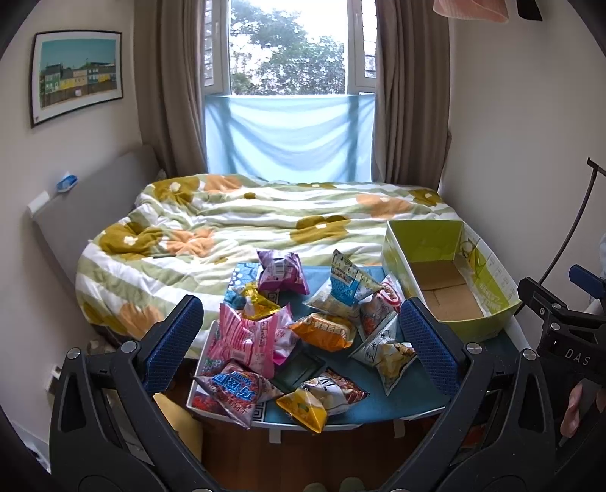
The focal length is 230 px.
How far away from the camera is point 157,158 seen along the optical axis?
4.596ft

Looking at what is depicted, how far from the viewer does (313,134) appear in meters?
1.558

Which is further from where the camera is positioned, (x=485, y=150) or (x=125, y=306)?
(x=485, y=150)

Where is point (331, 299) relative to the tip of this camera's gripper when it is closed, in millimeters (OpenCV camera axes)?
(51, 84, 264)

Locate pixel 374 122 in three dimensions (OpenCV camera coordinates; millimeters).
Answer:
(461, -708, 1335)

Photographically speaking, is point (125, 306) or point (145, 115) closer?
point (125, 306)

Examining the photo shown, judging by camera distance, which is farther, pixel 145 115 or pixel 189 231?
pixel 145 115

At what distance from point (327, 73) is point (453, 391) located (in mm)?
1736

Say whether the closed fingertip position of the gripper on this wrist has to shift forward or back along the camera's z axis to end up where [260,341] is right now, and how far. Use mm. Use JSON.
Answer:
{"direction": "forward", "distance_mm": 225}

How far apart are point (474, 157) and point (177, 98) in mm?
1868

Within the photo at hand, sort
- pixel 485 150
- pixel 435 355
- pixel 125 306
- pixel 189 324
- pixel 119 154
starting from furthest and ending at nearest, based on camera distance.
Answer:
pixel 119 154, pixel 485 150, pixel 125 306, pixel 189 324, pixel 435 355

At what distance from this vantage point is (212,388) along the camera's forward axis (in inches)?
10.16

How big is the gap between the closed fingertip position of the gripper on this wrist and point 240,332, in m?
0.278

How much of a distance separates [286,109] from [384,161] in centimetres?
77.1

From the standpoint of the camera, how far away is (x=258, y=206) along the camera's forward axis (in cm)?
115.8

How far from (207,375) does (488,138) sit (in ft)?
4.929

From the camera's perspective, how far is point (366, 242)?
93.1 centimetres

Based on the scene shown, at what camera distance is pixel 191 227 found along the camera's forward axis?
110.1cm

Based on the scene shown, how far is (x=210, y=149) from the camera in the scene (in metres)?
1.585

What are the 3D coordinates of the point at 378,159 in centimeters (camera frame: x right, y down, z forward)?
(51.7, -49.4, 147.2)

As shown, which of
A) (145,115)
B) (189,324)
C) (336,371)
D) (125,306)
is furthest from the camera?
(145,115)

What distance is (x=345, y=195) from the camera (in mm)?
1245

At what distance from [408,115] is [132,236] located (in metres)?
1.734

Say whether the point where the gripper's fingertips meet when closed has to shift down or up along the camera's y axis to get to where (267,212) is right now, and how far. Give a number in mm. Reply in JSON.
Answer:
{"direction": "up", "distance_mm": 130}

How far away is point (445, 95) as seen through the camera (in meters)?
1.138

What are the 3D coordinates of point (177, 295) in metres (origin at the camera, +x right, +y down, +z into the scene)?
(-0.455, 0.230, 0.738)

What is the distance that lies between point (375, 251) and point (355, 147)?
997mm
